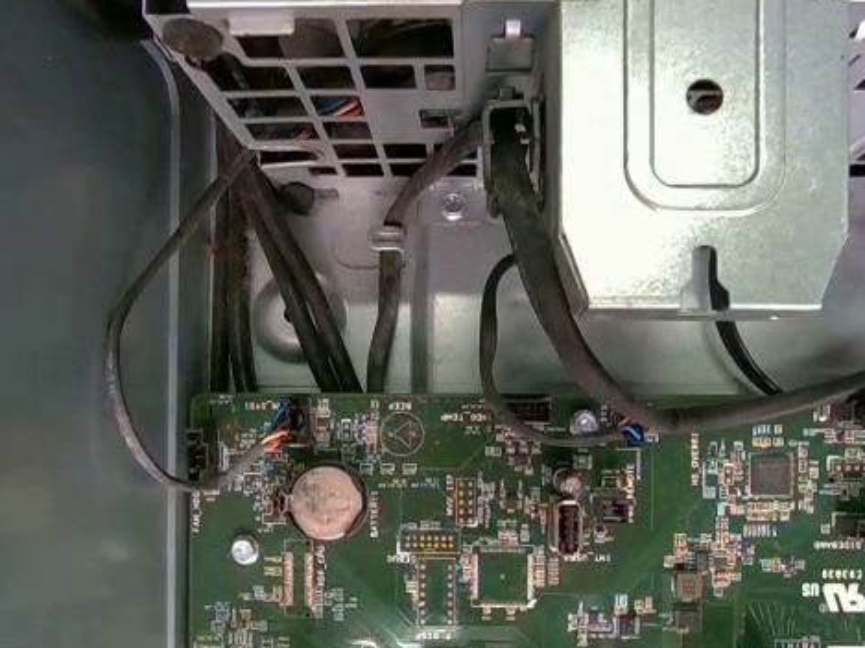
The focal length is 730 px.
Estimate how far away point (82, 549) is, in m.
0.156
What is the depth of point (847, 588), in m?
0.200
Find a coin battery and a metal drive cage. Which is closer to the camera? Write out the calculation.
Coin battery: pixel (325, 503), depth ≈ 19.8 cm
Metal drive cage: pixel (696, 148), depth ≈ 12.1 cm
Depths: 12.1 < 19.8
Closer to the camera: metal drive cage
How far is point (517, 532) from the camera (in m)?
0.203
